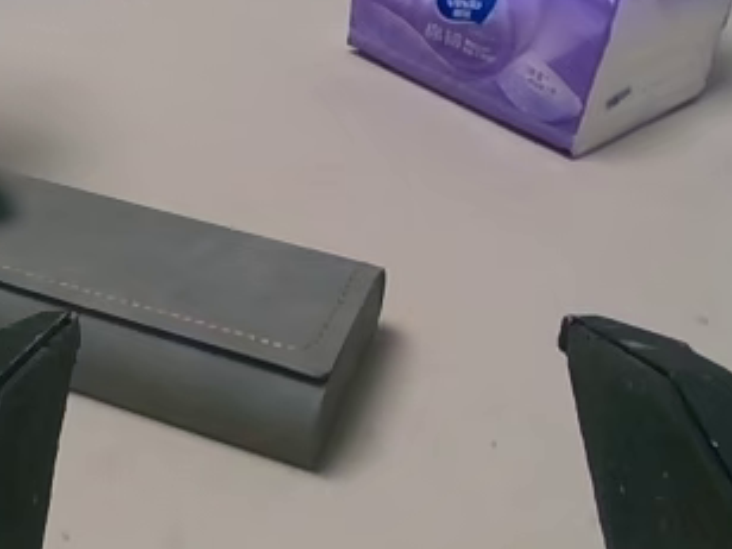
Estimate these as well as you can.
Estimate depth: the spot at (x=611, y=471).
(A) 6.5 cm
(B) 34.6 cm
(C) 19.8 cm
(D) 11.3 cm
(D)
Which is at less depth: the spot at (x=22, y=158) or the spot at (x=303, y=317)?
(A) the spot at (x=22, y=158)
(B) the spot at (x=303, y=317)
(B)
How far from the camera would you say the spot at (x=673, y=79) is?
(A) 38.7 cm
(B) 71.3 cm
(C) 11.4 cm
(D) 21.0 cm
(A)
